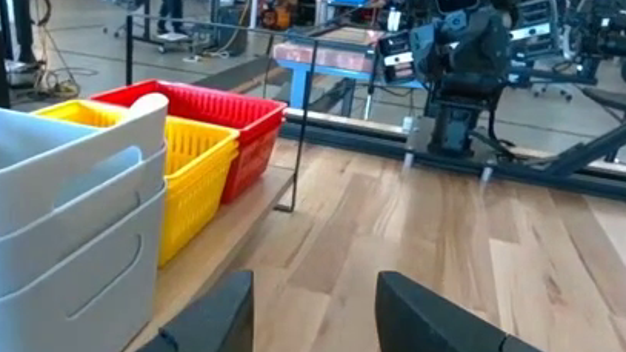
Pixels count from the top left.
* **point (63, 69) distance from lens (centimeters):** 408.6
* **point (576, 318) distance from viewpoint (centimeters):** 40.8
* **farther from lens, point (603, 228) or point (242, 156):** point (603, 228)
